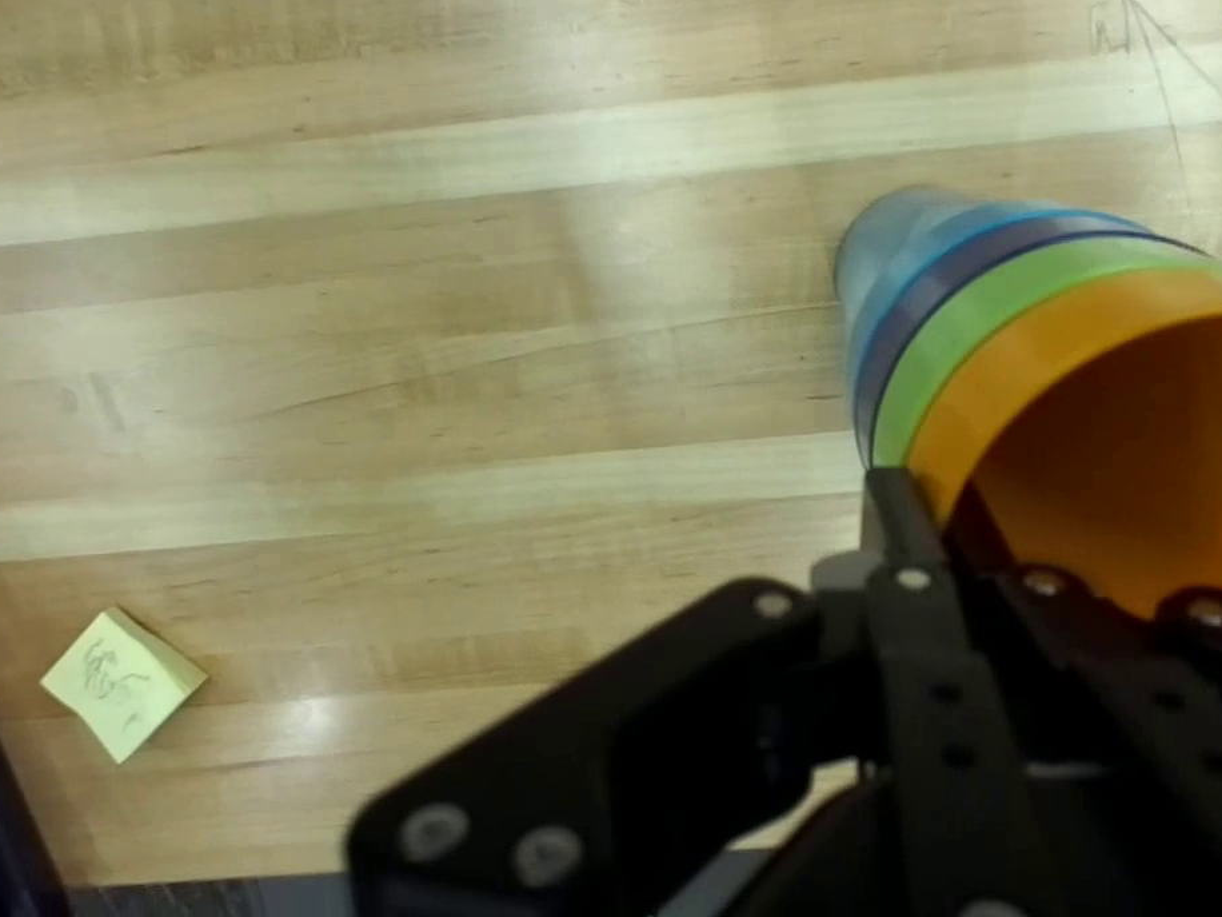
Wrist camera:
Is the sticky note small enough across to fit a 0.079 meters opening? -> yes
What distance is the sticky note from the camera at, in m? Just the number. -> 0.422
